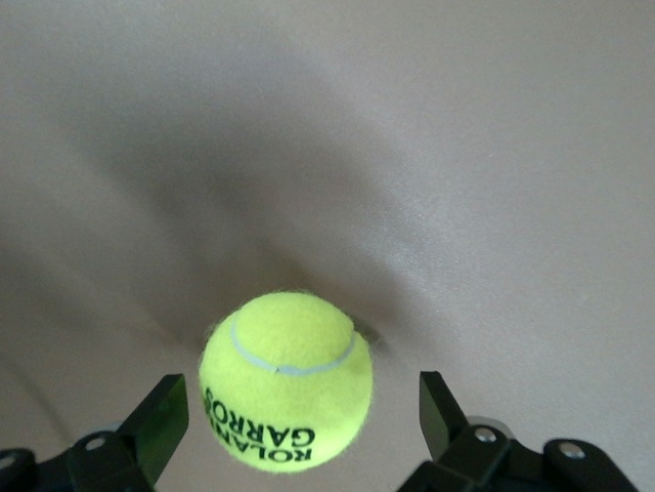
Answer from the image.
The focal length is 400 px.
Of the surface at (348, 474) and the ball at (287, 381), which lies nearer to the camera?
ball at (287, 381)
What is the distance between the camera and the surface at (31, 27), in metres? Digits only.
0.160
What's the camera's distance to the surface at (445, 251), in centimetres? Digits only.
17.7
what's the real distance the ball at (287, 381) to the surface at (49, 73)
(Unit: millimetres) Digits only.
159
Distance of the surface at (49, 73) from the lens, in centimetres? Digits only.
16.3
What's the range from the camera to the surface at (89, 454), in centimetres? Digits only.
10.3
